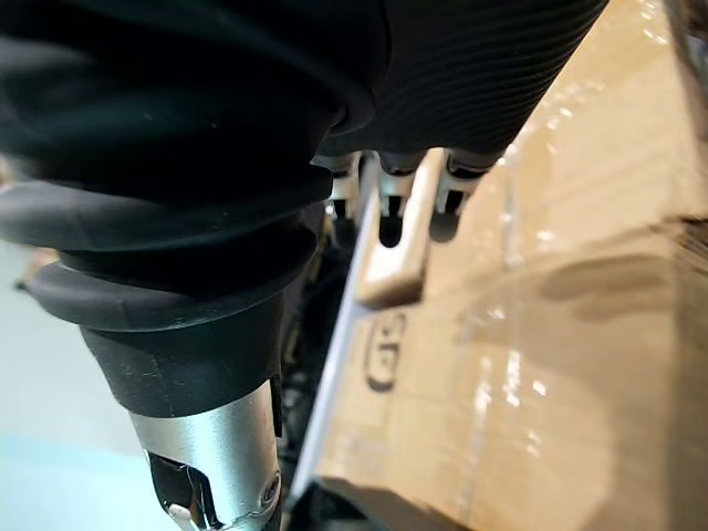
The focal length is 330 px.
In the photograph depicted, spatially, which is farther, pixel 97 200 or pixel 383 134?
pixel 383 134

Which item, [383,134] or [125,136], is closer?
[125,136]

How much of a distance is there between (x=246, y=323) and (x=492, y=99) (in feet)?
0.23

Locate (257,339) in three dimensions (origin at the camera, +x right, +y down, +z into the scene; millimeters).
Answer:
(-18, 12, 70)

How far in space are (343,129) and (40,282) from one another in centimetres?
5.9

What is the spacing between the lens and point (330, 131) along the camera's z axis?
0.07m

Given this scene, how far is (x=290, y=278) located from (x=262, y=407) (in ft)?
0.12

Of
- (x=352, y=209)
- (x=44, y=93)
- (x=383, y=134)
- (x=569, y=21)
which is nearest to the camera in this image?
(x=44, y=93)

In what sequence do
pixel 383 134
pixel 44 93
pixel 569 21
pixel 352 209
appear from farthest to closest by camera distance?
pixel 352 209, pixel 383 134, pixel 569 21, pixel 44 93

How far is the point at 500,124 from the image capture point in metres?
0.08

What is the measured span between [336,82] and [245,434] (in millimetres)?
75

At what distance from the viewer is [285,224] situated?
0.216 feet

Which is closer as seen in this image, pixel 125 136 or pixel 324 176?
pixel 125 136

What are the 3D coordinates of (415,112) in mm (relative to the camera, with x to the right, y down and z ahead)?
(15, -37, 73)

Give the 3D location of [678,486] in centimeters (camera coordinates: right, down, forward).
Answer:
(10.9, 6.7, 10.5)

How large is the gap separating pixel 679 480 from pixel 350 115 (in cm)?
15.1

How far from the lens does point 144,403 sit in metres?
0.07

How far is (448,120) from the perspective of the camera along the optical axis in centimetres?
7.6

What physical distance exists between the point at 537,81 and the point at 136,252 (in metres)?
0.08

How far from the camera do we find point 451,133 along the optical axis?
3.19 inches

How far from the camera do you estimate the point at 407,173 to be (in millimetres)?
125

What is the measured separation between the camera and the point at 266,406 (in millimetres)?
82

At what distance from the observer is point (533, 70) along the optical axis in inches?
2.54
